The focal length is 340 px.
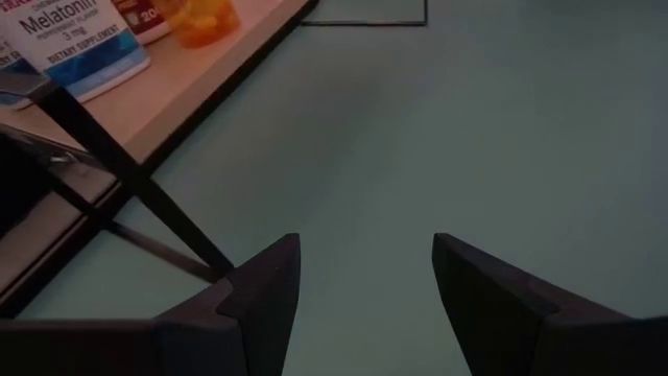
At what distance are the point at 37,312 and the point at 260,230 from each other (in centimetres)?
21.0

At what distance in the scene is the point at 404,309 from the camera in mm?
223

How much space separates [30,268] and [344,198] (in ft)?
0.99

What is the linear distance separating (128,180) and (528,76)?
0.35 meters

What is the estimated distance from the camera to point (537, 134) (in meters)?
0.28

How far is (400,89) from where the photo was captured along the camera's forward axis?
0.37m

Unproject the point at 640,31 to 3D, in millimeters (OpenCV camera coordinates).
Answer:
(295, -155, 326)

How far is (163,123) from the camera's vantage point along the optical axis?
161 millimetres

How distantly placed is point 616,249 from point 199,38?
0.29 m

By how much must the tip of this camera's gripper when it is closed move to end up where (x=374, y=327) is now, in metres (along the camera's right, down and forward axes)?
(0.014, 0.070, 0.110)

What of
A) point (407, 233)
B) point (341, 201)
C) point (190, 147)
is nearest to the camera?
point (407, 233)

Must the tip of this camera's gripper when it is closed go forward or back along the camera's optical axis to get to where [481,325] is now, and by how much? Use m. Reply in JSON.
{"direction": "back", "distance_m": 0.033}

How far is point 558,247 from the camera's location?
22.3 centimetres

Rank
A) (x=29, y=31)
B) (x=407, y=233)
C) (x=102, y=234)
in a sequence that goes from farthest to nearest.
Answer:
1. (x=102, y=234)
2. (x=407, y=233)
3. (x=29, y=31)

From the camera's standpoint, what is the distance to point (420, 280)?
23.2 cm

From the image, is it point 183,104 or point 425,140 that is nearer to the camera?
point 183,104

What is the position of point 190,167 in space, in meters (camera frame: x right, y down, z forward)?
(-0.162, -0.026, 0.372)

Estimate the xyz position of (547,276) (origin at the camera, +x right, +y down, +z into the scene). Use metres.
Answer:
(0.134, 0.054, 0.214)

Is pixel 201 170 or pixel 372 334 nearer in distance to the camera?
pixel 372 334

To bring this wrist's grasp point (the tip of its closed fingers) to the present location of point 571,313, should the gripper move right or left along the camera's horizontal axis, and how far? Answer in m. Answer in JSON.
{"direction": "right", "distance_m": 0.030}

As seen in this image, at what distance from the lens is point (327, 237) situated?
273 mm

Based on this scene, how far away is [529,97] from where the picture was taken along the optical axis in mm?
312

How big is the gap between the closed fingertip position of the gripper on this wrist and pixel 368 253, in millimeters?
148

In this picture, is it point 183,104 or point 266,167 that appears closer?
point 183,104

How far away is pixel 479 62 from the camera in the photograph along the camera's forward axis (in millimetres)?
361

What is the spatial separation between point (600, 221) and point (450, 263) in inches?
7.90

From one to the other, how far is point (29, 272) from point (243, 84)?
311 millimetres
